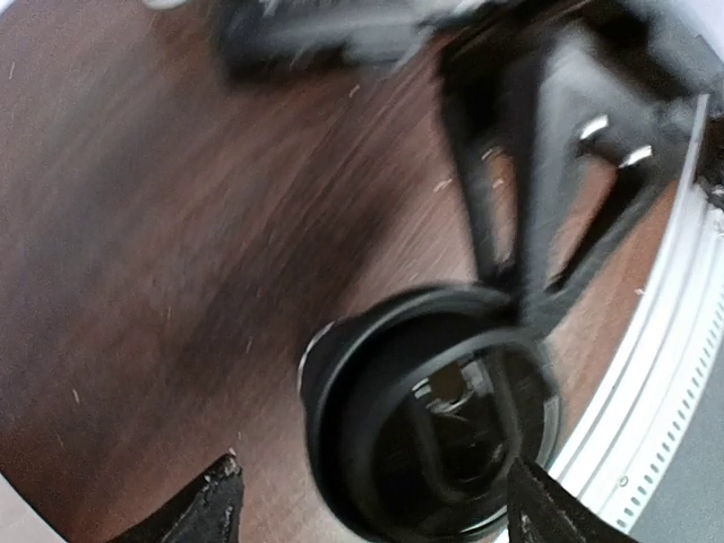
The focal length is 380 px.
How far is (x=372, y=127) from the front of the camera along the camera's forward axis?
9.53 inches

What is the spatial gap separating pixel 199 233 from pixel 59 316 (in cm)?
11.8

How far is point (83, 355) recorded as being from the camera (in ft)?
0.639

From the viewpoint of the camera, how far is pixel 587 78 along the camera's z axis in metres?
0.075

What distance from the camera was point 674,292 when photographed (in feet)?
0.876

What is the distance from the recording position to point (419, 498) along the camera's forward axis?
102mm

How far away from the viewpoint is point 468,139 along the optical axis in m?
0.122

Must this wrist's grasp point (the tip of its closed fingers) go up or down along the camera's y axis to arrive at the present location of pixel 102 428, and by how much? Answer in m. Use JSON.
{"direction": "down", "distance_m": 0.041}

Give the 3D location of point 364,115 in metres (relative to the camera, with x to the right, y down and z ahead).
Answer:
(-0.005, -0.113, 0.242)

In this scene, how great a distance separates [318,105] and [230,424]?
0.213 meters

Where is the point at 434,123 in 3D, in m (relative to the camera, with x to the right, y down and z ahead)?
(0.044, -0.112, 0.250)

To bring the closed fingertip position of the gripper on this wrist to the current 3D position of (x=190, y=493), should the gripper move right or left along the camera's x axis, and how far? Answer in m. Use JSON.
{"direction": "left", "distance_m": 0.041}

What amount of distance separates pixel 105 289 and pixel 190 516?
198 millimetres

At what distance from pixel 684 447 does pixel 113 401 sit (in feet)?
1.527

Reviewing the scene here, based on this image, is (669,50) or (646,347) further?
(646,347)

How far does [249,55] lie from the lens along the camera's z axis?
76 mm

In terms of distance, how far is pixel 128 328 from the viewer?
0.203m

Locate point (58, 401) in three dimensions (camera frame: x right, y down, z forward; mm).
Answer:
(-211, 79, 187)

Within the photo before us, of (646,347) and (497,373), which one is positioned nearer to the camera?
(497,373)

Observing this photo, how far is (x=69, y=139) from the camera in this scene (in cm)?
20.8

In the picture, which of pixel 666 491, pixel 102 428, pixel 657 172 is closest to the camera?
pixel 657 172

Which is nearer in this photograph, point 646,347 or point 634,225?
point 634,225

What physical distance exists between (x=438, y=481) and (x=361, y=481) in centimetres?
2.5

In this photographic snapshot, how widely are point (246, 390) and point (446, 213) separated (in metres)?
0.167

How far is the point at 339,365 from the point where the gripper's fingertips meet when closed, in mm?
33

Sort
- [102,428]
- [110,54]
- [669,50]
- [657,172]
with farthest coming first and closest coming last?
[110,54] → [102,428] → [657,172] → [669,50]

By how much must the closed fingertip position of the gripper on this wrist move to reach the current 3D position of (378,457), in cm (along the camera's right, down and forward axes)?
(0.1, -0.5, 0.4)
